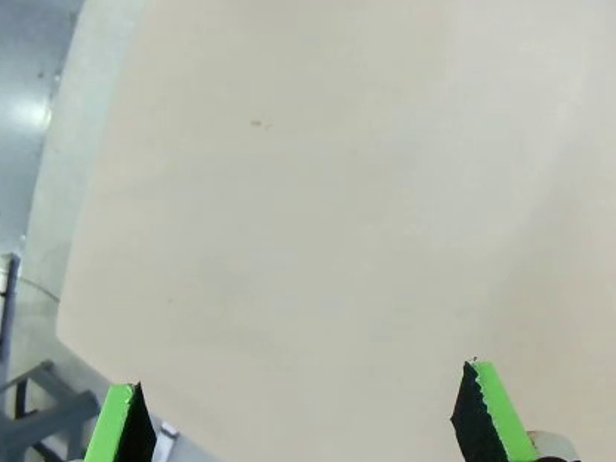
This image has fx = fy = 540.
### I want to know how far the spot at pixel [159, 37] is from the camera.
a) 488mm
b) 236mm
a

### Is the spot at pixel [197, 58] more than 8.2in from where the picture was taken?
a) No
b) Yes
b

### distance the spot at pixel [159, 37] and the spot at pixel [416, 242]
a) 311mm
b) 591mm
a

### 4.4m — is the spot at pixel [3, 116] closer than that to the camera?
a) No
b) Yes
b

